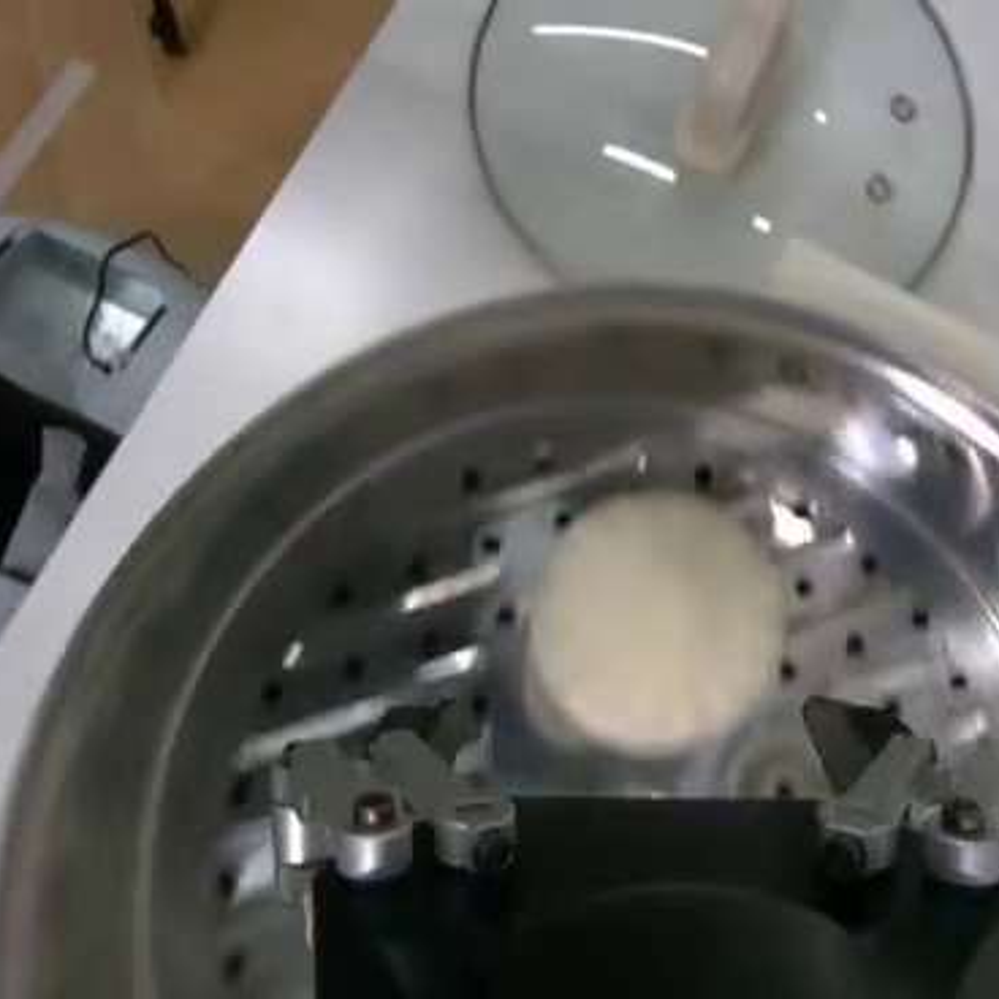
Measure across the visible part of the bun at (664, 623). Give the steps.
True span ≈ 7.7 cm
Edge pixels: (522, 623), (785, 623)
Span in the image = 785 - 522 = 263 px
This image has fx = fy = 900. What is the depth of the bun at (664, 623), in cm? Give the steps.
Distance from the camera = focal length · true span / span in the image = 900 · 7.7 / 263 = 26.3 cm
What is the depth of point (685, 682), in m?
0.249
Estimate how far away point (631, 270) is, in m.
0.470
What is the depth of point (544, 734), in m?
0.276
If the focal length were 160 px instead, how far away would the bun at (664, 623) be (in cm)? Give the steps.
Distance from the camera = focal length · true span / span in the image = 160 · 7.7 / 263 = 4.7 cm
